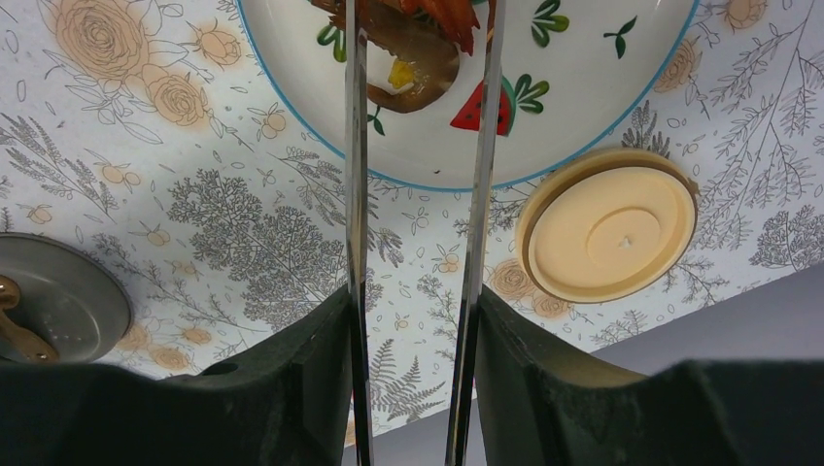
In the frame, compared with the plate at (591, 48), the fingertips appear lower.
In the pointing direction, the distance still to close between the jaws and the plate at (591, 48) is 125 mm.
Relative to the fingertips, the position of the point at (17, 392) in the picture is lower.
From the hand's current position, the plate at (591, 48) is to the right.
